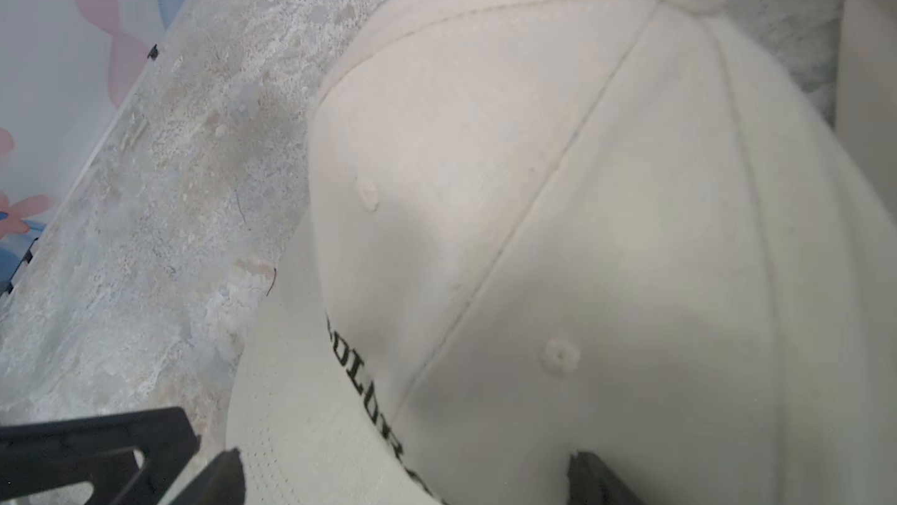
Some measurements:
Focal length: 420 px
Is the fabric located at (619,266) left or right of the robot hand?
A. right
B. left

A.

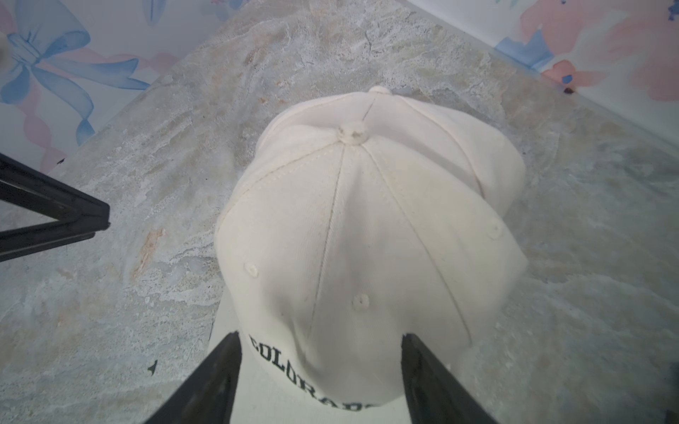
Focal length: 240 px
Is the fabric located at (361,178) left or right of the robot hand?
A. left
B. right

B.

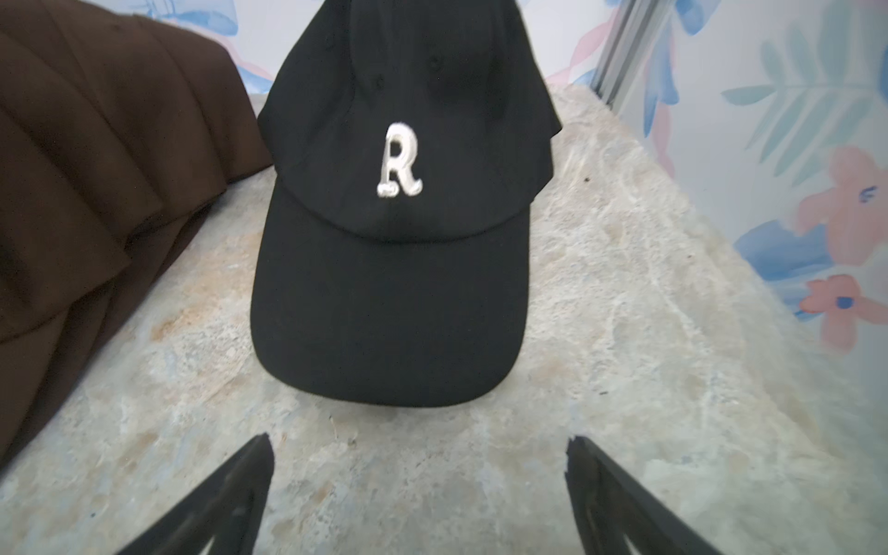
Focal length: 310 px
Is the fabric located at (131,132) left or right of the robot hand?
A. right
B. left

B.

